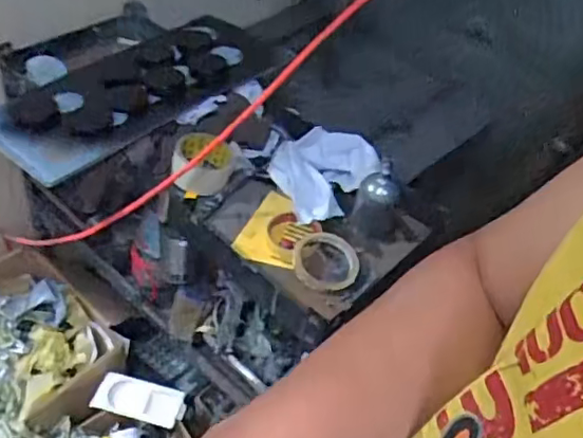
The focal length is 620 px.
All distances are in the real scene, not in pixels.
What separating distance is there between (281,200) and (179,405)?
0.48 meters

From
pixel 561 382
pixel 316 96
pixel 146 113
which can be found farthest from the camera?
pixel 316 96

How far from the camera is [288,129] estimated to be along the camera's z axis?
1117 millimetres

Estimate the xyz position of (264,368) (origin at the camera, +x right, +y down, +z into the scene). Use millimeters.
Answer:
(-44, 245, 1005)

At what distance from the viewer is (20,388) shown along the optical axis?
113.9 centimetres

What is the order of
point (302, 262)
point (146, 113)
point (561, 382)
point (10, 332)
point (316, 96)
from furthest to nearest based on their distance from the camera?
1. point (10, 332)
2. point (316, 96)
3. point (146, 113)
4. point (302, 262)
5. point (561, 382)

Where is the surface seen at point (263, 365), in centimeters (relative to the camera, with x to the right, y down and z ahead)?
(-4.6, 24.1, 100.8)

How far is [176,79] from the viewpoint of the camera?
3.367 ft

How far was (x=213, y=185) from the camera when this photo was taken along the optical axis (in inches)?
38.56

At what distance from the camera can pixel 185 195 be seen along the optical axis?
957 mm

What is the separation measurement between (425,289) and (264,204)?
567 millimetres

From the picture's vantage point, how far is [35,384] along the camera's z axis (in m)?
1.15

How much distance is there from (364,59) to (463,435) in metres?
0.79

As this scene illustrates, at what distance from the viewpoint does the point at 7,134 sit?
891mm

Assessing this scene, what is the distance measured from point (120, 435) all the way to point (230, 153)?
1.837ft

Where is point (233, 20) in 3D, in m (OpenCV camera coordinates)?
(-0.125, -0.429, 1.341)

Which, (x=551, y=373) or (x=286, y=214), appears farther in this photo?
(x=286, y=214)

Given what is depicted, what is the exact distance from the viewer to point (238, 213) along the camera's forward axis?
3.132 ft

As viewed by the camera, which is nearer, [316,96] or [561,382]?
[561,382]

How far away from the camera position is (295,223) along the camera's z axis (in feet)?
3.05

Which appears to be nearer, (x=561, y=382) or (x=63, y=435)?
(x=561, y=382)

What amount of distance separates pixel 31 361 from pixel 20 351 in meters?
0.03
